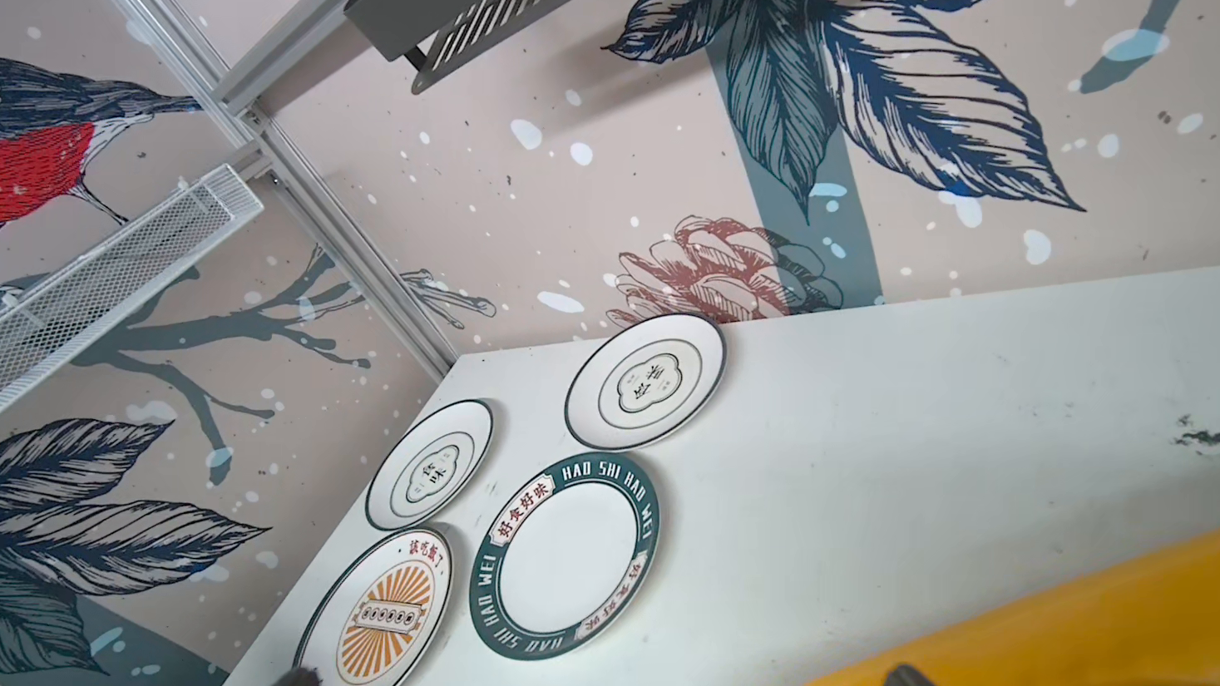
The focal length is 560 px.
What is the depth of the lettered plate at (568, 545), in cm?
43.6
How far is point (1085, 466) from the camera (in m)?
0.331
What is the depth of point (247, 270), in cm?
69.4
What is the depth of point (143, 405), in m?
0.609
